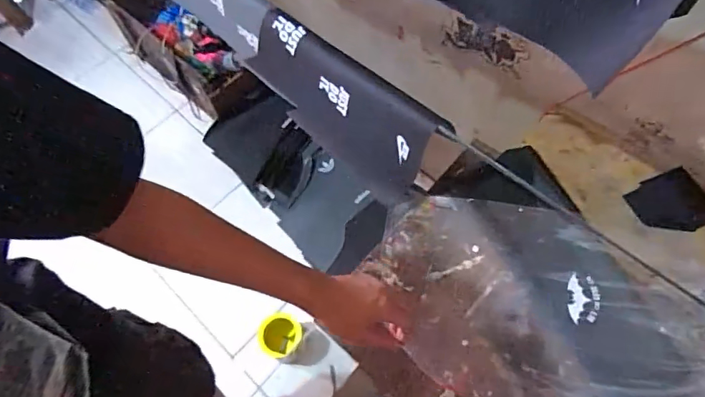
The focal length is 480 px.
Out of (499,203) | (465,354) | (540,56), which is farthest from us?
(540,56)

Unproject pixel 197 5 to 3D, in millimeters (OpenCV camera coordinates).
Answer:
(-339, -424, 1049)

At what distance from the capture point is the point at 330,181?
1.598 meters

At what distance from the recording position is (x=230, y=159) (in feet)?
5.392

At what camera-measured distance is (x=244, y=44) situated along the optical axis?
3.177 feet

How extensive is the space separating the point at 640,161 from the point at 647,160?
0.022 meters

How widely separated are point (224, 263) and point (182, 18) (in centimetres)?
152.3

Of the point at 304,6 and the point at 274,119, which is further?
the point at 274,119

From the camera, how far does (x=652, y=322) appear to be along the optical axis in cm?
67.8

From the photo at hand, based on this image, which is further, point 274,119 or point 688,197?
point 274,119

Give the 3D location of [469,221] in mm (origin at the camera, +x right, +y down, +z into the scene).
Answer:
(190, 38, 771)

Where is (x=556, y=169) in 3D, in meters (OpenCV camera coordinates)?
(0.351, -0.050, 0.812)

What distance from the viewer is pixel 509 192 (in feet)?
2.538

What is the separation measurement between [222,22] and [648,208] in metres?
0.870

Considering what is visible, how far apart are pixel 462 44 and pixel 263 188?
0.793m

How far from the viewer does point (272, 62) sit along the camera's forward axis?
86.9cm

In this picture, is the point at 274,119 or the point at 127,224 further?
the point at 274,119

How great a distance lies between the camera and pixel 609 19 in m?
0.438

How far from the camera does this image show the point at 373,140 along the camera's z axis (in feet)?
2.579

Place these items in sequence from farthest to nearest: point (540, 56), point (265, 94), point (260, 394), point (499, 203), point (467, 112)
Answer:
1. point (265, 94)
2. point (260, 394)
3. point (467, 112)
4. point (540, 56)
5. point (499, 203)

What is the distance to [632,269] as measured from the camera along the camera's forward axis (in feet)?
2.307

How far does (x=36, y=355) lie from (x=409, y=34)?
100.3 centimetres

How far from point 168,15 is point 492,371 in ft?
5.844
